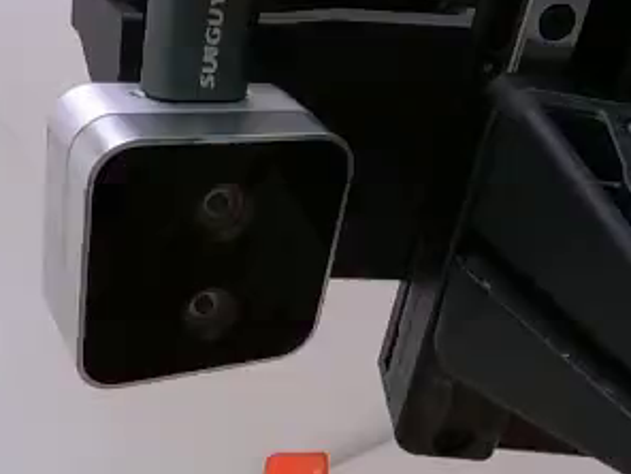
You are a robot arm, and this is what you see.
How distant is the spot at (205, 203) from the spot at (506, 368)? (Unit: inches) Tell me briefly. About 2.0 in apart.
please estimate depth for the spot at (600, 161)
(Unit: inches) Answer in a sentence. Its depth is about 4.5 in.
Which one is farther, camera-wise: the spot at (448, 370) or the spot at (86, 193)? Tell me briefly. The spot at (448, 370).
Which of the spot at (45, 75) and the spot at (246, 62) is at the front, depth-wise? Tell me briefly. The spot at (246, 62), by the look of it.
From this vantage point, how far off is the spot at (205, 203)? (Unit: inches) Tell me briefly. 4.8 in or so.
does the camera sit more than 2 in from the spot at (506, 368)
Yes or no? yes
